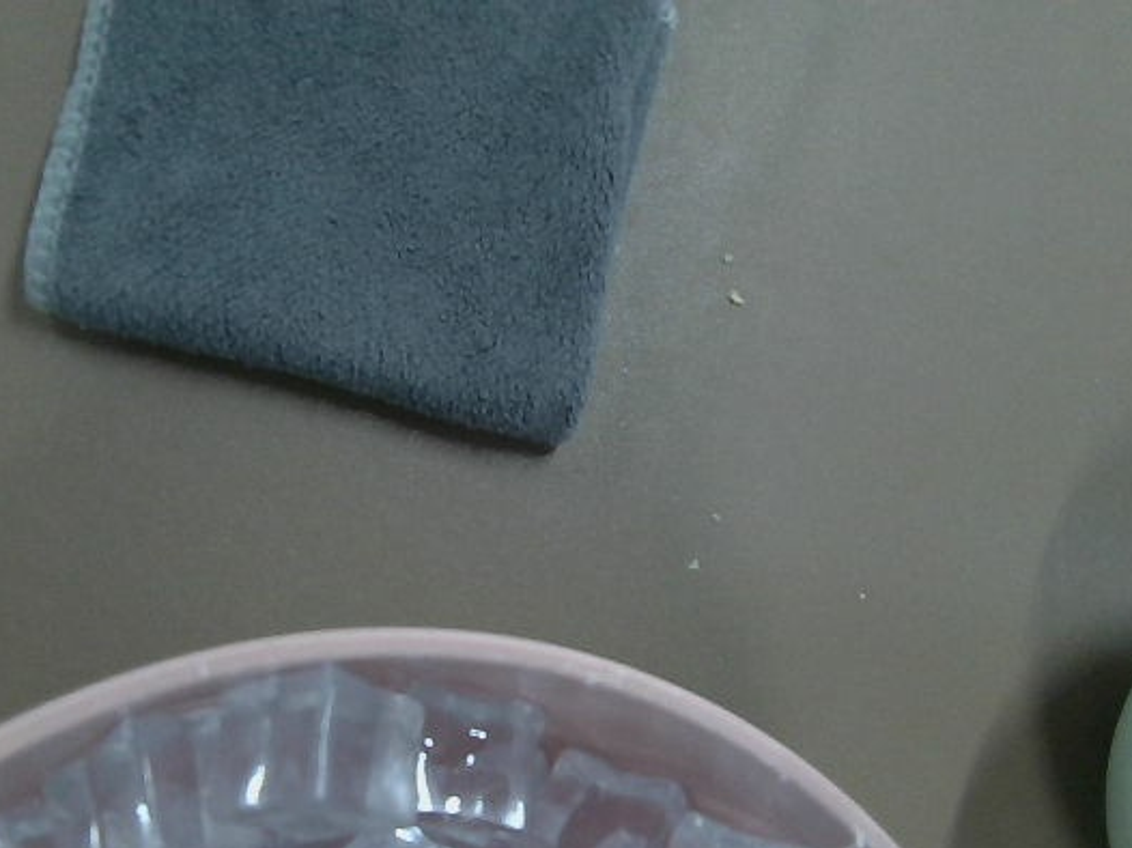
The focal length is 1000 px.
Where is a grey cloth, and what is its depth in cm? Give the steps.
Position in the image: (356, 194)
Edge pixels: (67, 97), (616, 226)
Size in the image = √((616 - 67)² + (226 - 97)²) = 564 px
Real size ≈ 12.1 cm
Distance = focal length · real size / size in the image = 1000 · 12.1 / 564 = 21.5 cm
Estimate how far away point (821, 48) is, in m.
0.263
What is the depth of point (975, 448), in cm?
26.5
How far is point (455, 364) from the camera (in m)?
0.221
